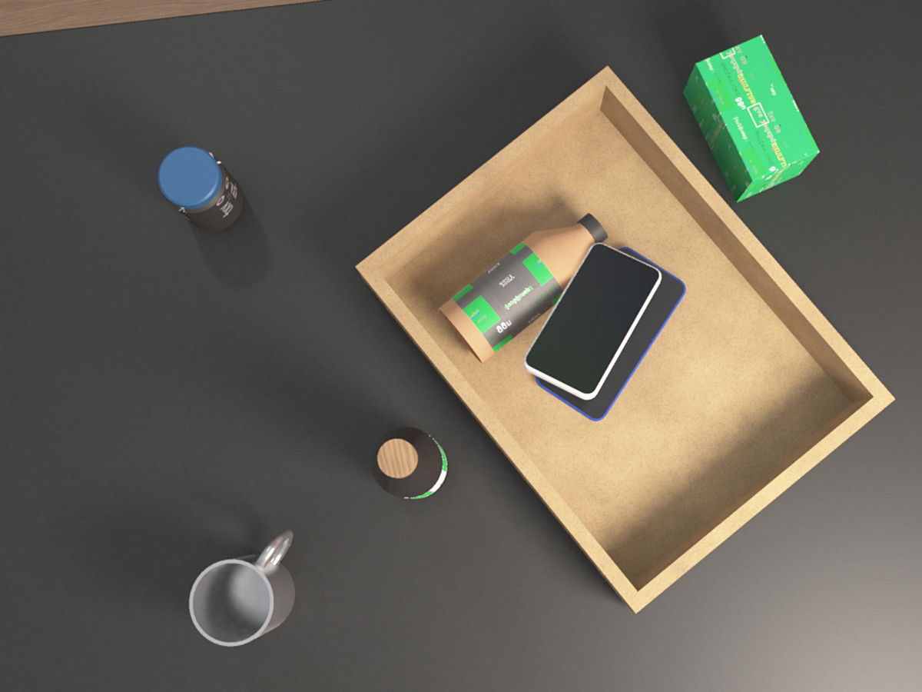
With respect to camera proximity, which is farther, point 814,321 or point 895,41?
point 895,41

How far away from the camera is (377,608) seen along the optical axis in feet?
3.85

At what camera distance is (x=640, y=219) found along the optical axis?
121.0 centimetres

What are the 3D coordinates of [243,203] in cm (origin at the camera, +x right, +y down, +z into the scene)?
(-21.5, -14.1, 122.9)

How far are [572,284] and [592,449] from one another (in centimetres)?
16.2

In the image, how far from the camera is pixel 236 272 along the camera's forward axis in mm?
1220

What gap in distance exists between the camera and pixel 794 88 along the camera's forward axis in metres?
1.22

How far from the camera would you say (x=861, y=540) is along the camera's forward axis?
116.7 cm

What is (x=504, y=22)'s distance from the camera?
4.078 feet

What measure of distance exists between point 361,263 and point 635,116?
0.941 ft

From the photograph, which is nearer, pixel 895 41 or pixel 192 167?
pixel 192 167

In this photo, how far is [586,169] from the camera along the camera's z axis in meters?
1.22

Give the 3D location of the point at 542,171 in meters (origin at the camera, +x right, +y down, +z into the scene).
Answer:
(0.080, -0.171, 1.219)

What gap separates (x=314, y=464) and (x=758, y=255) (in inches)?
18.10

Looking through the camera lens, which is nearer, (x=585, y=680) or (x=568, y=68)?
(x=585, y=680)

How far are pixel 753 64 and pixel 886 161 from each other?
0.589 ft

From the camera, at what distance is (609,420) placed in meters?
1.19

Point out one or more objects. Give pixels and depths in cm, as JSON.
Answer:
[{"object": "bottle", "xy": [519, 287], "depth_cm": 113.9}, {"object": "mug", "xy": [243, 595], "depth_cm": 117.6}]
